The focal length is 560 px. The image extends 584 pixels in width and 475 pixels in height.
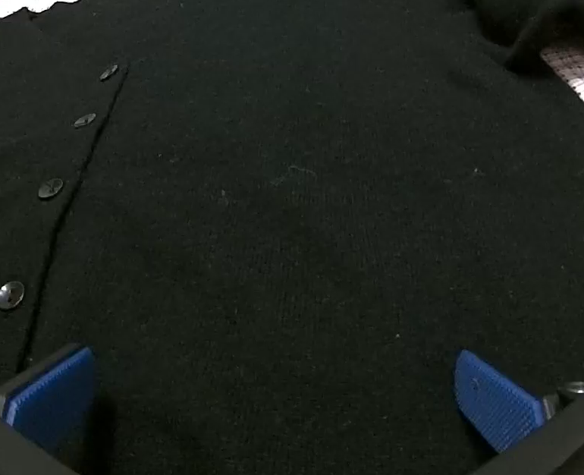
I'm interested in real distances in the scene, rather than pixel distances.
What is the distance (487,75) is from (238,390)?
7.65 inches

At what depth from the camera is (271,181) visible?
0.743 feet

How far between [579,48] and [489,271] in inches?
6.70

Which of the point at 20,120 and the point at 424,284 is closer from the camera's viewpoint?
the point at 424,284

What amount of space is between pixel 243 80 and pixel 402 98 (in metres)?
0.081

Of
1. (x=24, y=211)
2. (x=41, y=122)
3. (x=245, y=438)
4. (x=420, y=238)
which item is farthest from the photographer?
(x=41, y=122)

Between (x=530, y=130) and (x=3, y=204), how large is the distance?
245 mm

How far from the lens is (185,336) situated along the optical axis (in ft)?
0.620

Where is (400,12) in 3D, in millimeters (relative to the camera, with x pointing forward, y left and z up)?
(321, -66, 135)

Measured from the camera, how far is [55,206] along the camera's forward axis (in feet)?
0.794

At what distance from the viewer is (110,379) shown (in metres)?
0.182

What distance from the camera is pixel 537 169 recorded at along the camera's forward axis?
0.701ft

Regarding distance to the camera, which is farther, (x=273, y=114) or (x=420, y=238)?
(x=273, y=114)

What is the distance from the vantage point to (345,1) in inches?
12.95

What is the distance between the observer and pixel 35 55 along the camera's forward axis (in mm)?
358

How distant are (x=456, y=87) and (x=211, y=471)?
200mm

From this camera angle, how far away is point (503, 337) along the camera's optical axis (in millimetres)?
169

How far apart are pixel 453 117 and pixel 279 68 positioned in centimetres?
9.3

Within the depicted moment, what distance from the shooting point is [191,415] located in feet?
0.551

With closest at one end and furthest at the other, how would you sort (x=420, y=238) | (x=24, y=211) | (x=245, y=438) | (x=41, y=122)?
1. (x=245, y=438)
2. (x=420, y=238)
3. (x=24, y=211)
4. (x=41, y=122)

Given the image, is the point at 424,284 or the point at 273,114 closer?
the point at 424,284

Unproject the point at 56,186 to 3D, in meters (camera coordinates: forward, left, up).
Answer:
(0.252, 0.111, 0.024)

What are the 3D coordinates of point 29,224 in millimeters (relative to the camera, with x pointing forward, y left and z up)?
(236, 117, 5)
